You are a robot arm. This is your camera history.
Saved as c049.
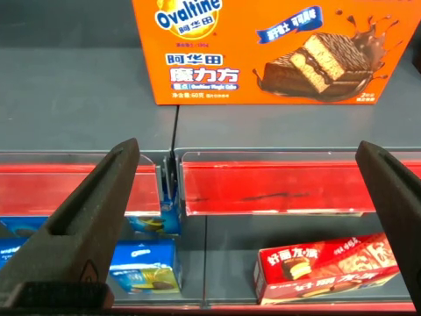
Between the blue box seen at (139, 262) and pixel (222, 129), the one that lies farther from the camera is the blue box seen at (139, 262).
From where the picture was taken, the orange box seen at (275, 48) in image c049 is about 19.0 centimeters away.
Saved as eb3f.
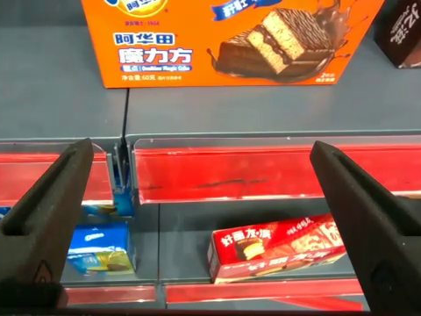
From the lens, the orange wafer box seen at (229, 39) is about 18.8 centimeters away.
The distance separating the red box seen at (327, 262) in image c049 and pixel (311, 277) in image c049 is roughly 3.6 centimeters.
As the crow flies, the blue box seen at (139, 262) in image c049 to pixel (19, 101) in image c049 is 28.6 centimeters.
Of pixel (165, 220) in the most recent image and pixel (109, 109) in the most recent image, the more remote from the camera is pixel (165, 220) in the most recent image.
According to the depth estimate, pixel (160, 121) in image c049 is 21.9 centimeters from the camera.
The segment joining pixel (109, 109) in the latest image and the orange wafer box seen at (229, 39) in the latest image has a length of 9.5 centimeters.
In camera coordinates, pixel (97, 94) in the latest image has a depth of 20.5 centimeters.
